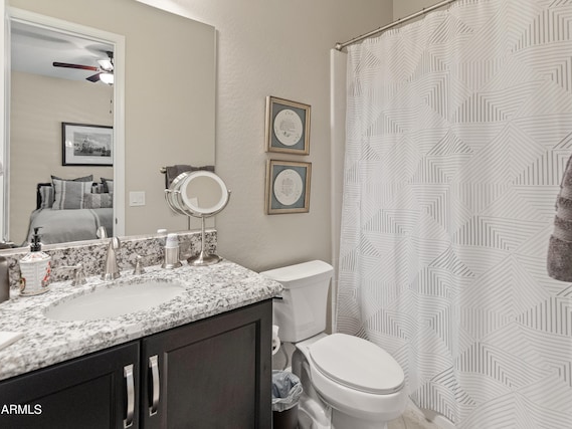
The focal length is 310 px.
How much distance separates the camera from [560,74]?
1.16 meters

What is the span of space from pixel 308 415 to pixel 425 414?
673 mm

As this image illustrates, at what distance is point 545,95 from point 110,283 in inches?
69.2

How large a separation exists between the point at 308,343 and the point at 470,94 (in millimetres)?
1411

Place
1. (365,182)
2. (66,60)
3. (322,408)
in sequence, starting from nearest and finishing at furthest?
(66,60) < (322,408) < (365,182)

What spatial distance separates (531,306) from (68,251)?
5.87 ft

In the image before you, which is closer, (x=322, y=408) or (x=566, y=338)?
(x=566, y=338)

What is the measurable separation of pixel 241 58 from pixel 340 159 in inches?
32.8

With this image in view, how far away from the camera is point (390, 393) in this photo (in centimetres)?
121

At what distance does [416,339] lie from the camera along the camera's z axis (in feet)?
5.29

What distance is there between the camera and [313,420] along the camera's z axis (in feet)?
4.90

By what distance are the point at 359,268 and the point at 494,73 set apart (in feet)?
3.87

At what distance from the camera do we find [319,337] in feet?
5.50

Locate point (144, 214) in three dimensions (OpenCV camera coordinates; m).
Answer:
(-0.60, 0.00, 1.34)

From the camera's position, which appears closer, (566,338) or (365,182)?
(566,338)

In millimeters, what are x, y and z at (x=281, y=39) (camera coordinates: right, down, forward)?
(-22, -975, 1743)

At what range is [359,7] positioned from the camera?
7.03 ft

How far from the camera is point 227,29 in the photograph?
5.05ft

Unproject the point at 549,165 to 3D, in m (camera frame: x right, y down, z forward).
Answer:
(1.01, -0.19, 1.18)

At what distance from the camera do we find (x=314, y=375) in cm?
136

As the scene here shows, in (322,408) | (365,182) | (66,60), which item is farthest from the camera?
(365,182)

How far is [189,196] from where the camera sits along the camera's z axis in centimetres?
136

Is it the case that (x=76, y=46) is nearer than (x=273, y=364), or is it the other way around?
(x=76, y=46)
